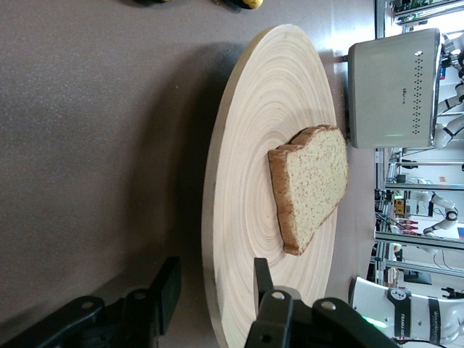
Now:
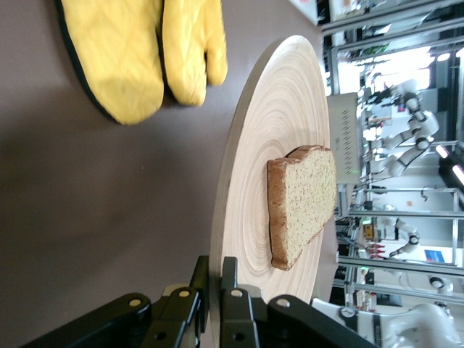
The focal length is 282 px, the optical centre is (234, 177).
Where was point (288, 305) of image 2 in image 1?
on the gripper
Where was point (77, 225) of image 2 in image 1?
[68, 168]
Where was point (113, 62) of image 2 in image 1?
out of view
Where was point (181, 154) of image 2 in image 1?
hidden
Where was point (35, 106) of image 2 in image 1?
out of view
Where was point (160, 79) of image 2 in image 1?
out of view
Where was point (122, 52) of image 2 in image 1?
out of view
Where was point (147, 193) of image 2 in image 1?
[185, 129]
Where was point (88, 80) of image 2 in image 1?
out of view
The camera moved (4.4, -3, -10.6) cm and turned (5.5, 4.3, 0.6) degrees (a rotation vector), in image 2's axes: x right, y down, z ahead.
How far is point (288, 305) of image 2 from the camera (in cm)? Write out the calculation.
Same point in image 1: it moves with the camera, so can't triangulate
Estimated depth ≈ 10.8 cm
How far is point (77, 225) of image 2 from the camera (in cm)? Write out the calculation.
Same point in image 1: (68, 168)
Lens distortion: small
Without the rotation = (68, 168) rotated by (-5.5, -4.3, -0.6) degrees = (38, 197)
Parallax in x = 38 - 77 = -39 px
Pixels from centre = 38 - 234 = -196 px
Depth = (focal length * move right - pixels from centre * move ahead) / parallax = (282 * 4.4 - (-196) * (-10.6)) / (-39) = (1240.8 - 2077.6) / (-39) = -836.8 / (-39) = 21.5 cm
